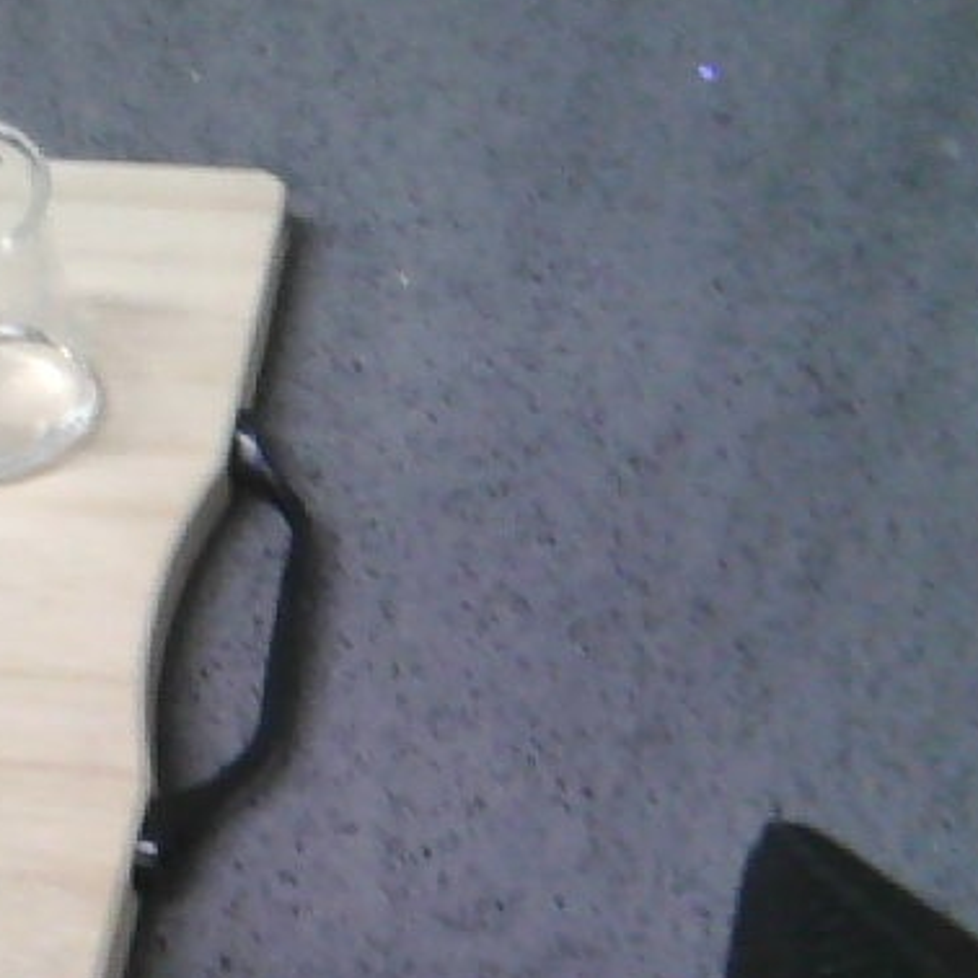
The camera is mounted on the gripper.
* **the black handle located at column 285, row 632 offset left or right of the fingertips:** 6 millimetres to the left
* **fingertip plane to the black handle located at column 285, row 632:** 134 millimetres
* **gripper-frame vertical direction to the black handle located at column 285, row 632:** down
